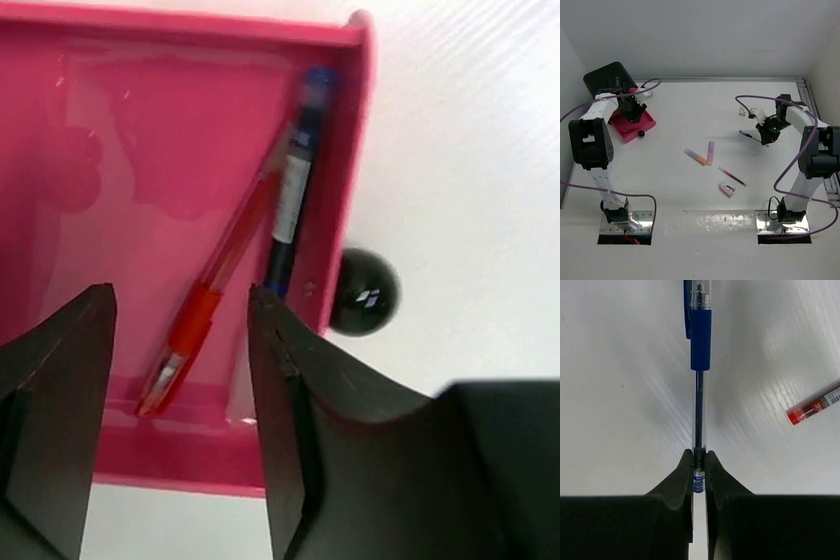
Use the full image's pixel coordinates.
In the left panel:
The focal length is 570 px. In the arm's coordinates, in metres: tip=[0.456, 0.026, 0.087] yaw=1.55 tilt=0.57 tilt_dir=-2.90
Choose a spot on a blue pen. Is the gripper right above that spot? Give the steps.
Blue pen: pixel (293, 192)
Spot straight below the gripper: (210, 226)
Gap right in the picture ≈ 0.030 m
Gap up in the picture ≈ 0.016 m
Picture right, in the arm's axes = (cos(yaw), sin(yaw)) = (cos(1.55), sin(1.55)) = (0.021, 1.000)
Picture up, in the arm's axes = (-sin(yaw), cos(yaw)) = (-1.000, 0.021)
Move = gap right × picture right + gap up × picture up = 0.030 × (0.021, 1.000) + 0.016 × (-1.000, 0.021) = (-0.015, 0.030) m
New position = tip + move = (0.456, 0.026) + (-0.015, 0.030) = (0.441, 0.056) m
Distance to move = √((-0.015)² + 0.030²) = 0.034 m
Lined up (within 0.02 m)? 0.034 ≥ 0.02, so no
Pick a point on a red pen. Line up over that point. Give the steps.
Red pen: pixel (211, 296)
Spot straight below the gripper: (210, 226)
Gap right in the picture ≈ 0.001 m
Gap up in the picture ≈ -0.027 m
Picture right, in the arm's axes = (cos(yaw), sin(yaw)) = (cos(1.55), sin(1.55)) = (0.021, 1.000)
Picture up, in the arm's axes = (-sin(yaw), cos(yaw)) = (-1.000, 0.021)
Move = gap right × picture right + gap up × picture up = 0.001 × (0.021, 1.000) + (-0.027) × (-1.000, 0.021) = (0.027, 0.000) m
New position = tip + move = (0.456, 0.026) + (0.027, 0.000) = (0.483, 0.026) m
Distance to move = √(0.027² + 0.000²) = 0.027 m
Already lined up (within 0.02 m)? 0.027 ≥ 0.02, so no
